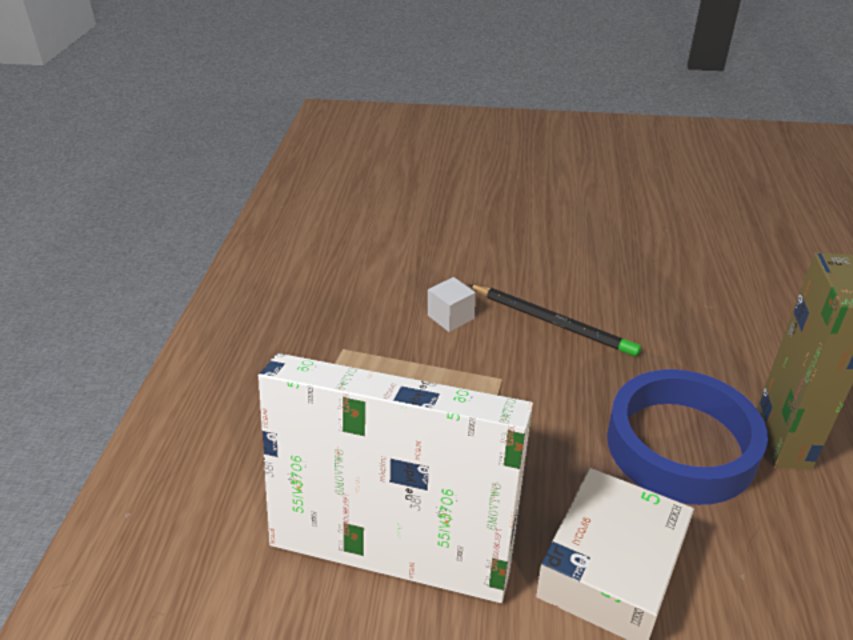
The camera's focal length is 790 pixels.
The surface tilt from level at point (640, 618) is 90 deg.
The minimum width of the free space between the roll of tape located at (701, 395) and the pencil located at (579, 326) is 3.7 cm.
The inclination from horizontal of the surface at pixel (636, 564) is 0 deg.
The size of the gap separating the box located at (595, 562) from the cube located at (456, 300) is 17.7 cm.
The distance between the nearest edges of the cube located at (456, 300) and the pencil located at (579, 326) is 2.1 cm.
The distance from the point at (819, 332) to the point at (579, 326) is 18.4 cm.
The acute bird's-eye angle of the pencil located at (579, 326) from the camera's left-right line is 34 deg.
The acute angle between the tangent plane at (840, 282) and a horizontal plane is 1 deg.
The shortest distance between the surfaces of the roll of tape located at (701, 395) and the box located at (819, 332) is 0.8 cm.
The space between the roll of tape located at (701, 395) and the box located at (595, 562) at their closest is 2.6 cm.
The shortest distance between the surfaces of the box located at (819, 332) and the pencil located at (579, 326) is 8.8 cm.
